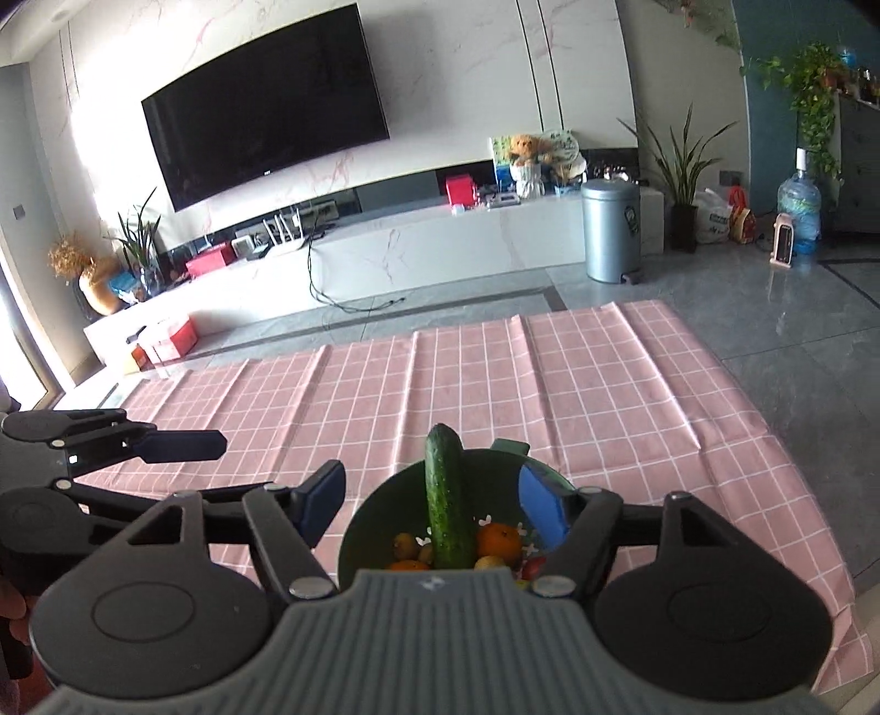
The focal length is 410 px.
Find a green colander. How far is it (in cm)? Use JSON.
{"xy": [379, 506], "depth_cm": 34.0}
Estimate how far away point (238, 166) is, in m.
1.67
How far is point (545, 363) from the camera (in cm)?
56.8
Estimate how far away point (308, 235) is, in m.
1.92
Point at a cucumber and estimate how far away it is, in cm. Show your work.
Pixel: (446, 495)
Edge pixels: (426, 499), (464, 495)
Size in pixels = √((464 - 426)² + (499 - 495)²) = 38 px
Real size ≈ 3.1 cm
Distance = focal length · real size / size in pixels = 410 · 3.1 / 38 = 33.4 cm
